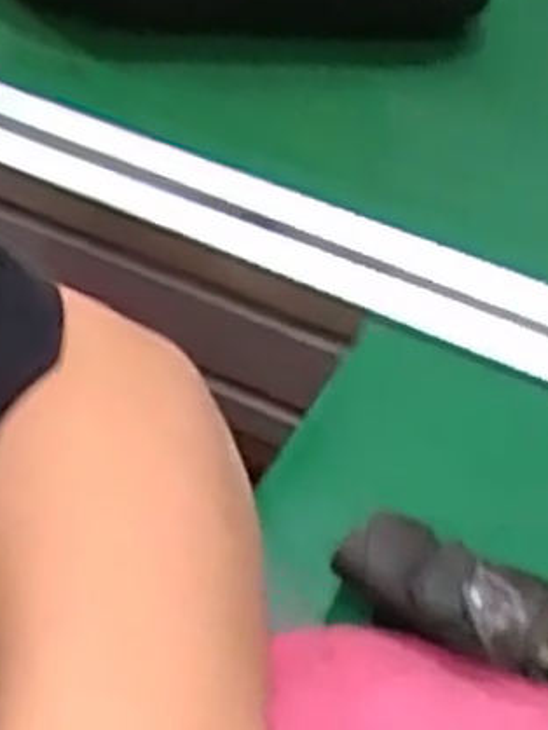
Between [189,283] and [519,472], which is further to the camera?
[189,283]

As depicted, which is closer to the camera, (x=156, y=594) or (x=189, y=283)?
(x=156, y=594)

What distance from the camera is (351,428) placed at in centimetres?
35.6

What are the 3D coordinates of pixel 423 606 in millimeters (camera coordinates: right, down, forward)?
(35, 56, 299)

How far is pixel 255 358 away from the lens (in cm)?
43.6

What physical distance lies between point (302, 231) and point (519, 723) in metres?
0.190

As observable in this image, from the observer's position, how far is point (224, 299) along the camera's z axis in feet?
1.419

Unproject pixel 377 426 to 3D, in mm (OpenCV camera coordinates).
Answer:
(29, 17, 355)

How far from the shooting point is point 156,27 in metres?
0.504

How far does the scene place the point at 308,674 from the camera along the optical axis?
0.947ft

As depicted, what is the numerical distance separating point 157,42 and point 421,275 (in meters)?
0.164

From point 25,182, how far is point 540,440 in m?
0.199

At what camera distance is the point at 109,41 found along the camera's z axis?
0.491 m

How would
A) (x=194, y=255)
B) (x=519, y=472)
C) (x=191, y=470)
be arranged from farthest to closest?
1. (x=194, y=255)
2. (x=519, y=472)
3. (x=191, y=470)

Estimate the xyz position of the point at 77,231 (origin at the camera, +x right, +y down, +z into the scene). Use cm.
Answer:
(-7.0, -4.8, 44.6)

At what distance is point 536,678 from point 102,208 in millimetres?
217

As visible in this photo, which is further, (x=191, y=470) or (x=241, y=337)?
(x=241, y=337)

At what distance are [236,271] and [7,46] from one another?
0.571 ft

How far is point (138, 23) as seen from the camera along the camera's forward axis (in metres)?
0.506

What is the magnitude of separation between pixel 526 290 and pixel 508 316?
1.4 cm

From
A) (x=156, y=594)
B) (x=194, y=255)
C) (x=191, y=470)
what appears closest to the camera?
(x=156, y=594)

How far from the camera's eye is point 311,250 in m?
0.417

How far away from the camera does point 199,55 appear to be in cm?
50.0
